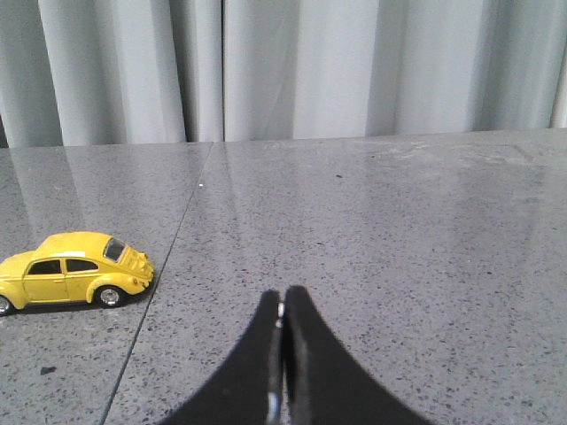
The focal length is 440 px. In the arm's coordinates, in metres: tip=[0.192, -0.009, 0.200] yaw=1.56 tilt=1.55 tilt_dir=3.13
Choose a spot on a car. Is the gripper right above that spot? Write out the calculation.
Car: at (75, 268)
Going straight down, the gripper lands: below the image
Offset right in the image ≈ -0.138 m
Offset up in the image ≈ 0.146 m
Image right, in the arm's axes = (cos(yaw), sin(yaw)) = (cos(1.56), sin(1.56)) = (0.011, 1.000)
Image up, in the arm's axes = (-sin(yaw), cos(yaw)) = (-1.000, 0.011)
Move = offset right · image right + offset up · image up = -0.138 · (0.011, 1.000) + 0.146 · (-1.000, 0.011) = (-0.148, -0.136) m
Target = tip + move = (0.192, -0.009) + (-0.148, -0.136) = (0.044, -0.145) m
Distance to move = √((-0.148)² + (-0.136)²) = 0.201 m
Lined up (within 0.02 m)? 0.201 ≥ 0.02, so no
